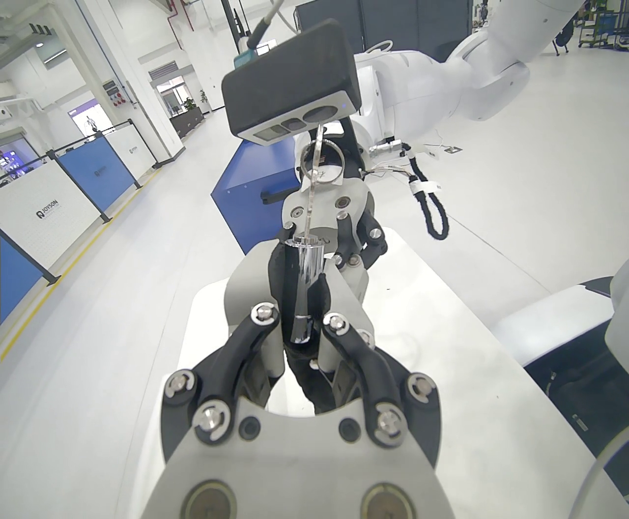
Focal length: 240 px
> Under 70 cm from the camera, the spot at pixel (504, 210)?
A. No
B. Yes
A
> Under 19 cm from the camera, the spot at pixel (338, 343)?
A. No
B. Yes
B
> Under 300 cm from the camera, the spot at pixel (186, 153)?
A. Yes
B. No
B
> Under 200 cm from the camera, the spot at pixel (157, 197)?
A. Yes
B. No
B
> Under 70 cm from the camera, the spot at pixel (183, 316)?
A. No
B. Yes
A
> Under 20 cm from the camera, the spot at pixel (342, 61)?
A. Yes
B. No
A
